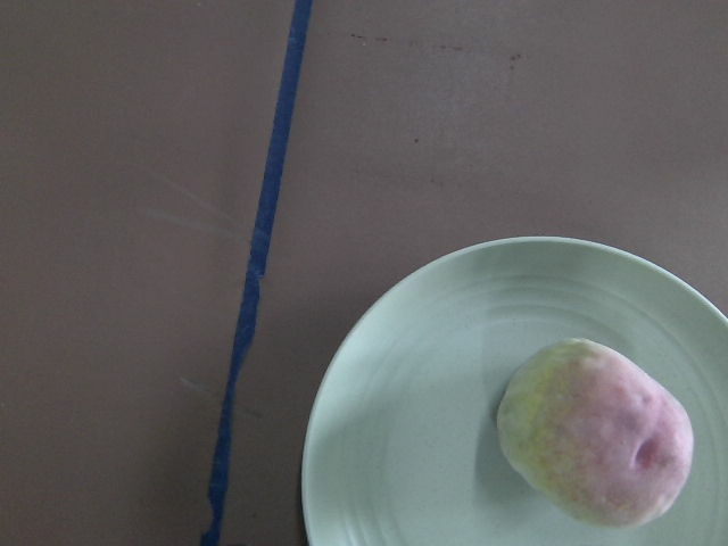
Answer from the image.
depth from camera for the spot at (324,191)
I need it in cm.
approximately 29.6 cm
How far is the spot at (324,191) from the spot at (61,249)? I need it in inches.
approximately 5.9 in
